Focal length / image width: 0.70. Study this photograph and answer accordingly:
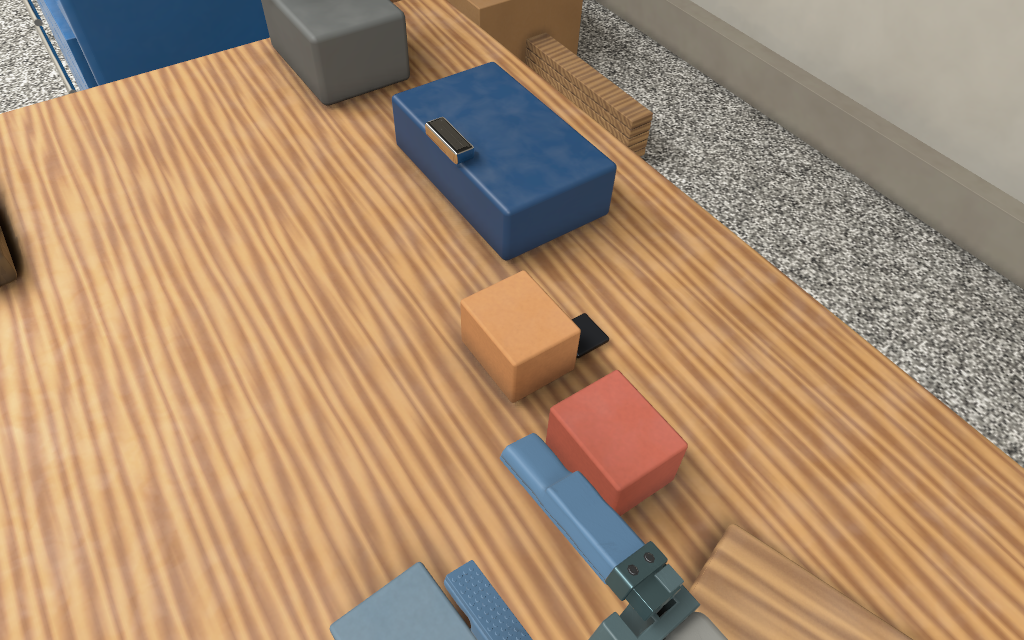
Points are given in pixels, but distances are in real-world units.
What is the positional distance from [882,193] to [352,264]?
6.773 feet

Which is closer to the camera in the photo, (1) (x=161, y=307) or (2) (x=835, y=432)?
(2) (x=835, y=432)

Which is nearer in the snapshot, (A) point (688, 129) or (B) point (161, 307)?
(B) point (161, 307)

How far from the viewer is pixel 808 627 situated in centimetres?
64.2

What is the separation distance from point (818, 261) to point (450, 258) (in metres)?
1.589

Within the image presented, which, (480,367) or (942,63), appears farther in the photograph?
(942,63)

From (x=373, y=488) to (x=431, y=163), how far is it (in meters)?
0.477

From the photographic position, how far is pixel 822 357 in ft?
2.848

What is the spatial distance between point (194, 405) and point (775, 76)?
2366mm

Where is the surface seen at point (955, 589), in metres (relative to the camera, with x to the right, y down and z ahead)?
(0.426, 0.259, 0.693)

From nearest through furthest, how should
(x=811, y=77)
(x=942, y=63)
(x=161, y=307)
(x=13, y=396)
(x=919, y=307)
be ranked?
1. (x=13, y=396)
2. (x=161, y=307)
3. (x=919, y=307)
4. (x=942, y=63)
5. (x=811, y=77)

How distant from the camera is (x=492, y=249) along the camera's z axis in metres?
0.966

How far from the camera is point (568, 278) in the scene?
3.074 ft

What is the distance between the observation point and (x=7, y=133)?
1.090 metres

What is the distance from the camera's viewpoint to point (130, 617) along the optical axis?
25.67 inches

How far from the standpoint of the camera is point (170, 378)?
0.818 meters

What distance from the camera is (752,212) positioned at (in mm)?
2311

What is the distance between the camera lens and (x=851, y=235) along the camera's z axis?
2.258 metres

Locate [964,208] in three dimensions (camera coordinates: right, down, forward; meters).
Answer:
(1.363, -0.336, 2.176)

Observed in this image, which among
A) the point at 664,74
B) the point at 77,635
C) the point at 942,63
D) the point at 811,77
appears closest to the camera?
the point at 77,635

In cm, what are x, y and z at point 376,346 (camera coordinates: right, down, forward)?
(-16.1, 3.1, 85.6)

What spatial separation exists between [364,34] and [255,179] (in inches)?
11.15

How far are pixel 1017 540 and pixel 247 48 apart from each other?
51.54 inches
